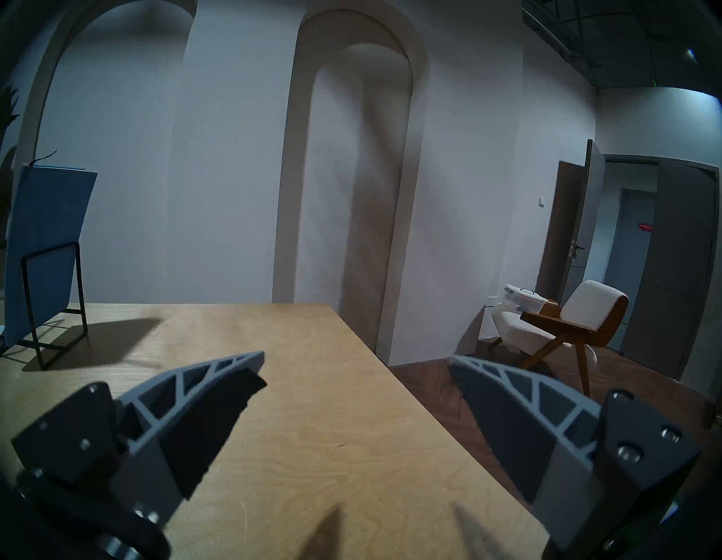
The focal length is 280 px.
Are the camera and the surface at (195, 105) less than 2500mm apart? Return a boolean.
True
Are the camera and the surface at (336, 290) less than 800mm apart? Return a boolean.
False
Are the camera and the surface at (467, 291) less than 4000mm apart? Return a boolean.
True
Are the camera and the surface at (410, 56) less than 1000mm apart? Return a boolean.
False
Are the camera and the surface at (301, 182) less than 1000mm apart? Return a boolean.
False
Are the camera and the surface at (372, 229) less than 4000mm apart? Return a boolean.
True
